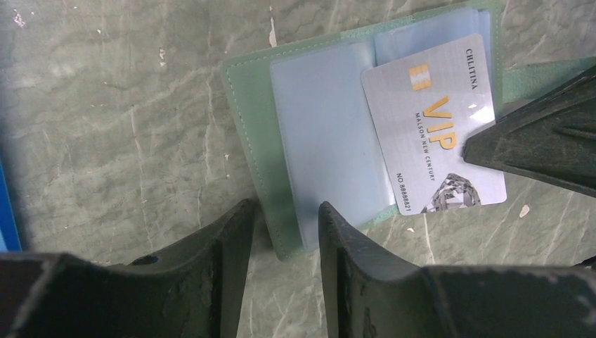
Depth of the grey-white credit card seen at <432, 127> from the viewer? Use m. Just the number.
0.153
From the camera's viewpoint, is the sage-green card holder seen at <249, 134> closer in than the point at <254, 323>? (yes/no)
Yes
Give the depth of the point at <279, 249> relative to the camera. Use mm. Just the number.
164
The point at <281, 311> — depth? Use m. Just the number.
0.175
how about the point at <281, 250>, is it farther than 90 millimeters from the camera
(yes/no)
Yes
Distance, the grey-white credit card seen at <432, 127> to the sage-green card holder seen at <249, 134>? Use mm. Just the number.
92
